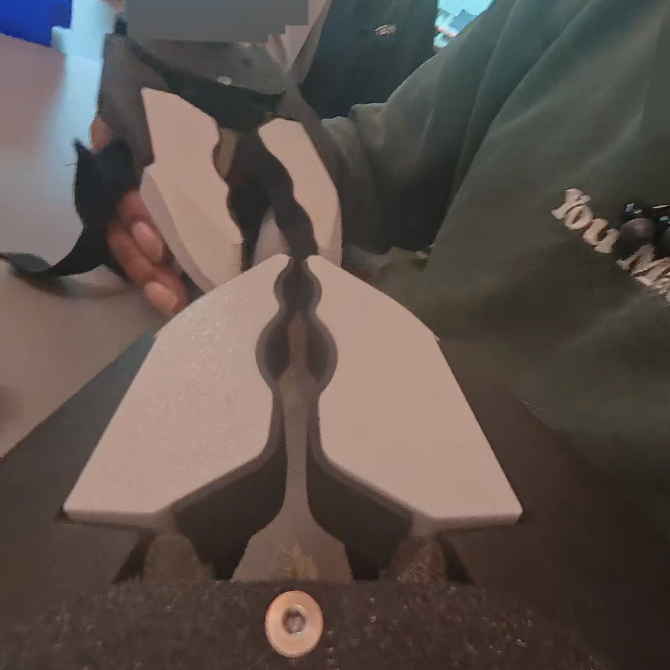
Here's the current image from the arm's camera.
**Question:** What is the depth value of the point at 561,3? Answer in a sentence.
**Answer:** The camera is 308 mm from the point at 561,3.

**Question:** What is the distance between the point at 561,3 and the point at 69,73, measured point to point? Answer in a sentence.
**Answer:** It comes to 444 mm.

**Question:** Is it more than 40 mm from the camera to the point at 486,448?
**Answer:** yes

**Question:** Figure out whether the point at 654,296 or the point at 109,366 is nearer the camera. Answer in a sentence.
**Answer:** The closer one is the point at 109,366.

